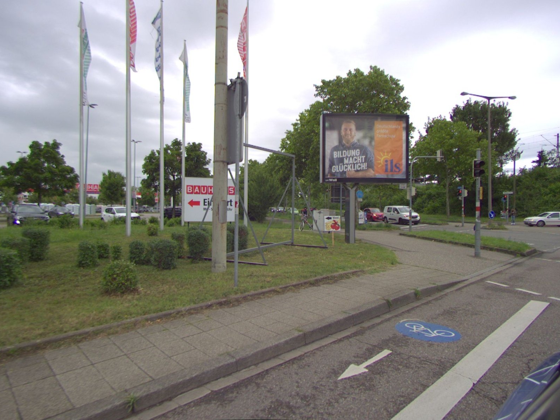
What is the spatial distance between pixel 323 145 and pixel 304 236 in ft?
12.4

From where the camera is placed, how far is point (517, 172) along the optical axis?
5830 centimetres

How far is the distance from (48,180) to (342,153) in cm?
3080

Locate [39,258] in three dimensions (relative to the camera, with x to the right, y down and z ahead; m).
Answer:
(-5.99, 1.16, 8.27)

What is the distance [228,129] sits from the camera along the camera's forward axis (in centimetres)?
724

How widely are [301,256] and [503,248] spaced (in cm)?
867

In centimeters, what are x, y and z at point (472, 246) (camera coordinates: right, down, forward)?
(782, 142, 1473)

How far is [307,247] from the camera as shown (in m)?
11.5

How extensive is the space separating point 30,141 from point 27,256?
108 feet

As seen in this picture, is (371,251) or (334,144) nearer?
(371,251)

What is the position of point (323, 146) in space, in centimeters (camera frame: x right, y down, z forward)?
(181, -257, 1472)

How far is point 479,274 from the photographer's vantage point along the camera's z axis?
8.73 m

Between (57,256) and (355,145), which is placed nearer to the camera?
(57,256)

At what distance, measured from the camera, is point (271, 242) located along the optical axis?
40.7 feet

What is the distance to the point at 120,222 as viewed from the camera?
22412 mm

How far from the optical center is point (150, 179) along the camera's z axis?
29.1 m

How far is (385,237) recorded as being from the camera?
17339 mm

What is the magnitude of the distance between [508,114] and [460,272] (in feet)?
172

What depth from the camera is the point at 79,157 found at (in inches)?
697

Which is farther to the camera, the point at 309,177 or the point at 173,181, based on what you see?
the point at 309,177

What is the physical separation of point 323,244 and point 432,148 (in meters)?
38.0

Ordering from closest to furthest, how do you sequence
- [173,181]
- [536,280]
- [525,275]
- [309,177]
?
[536,280] < [525,275] < [173,181] < [309,177]

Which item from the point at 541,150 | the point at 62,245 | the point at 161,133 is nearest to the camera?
the point at 62,245
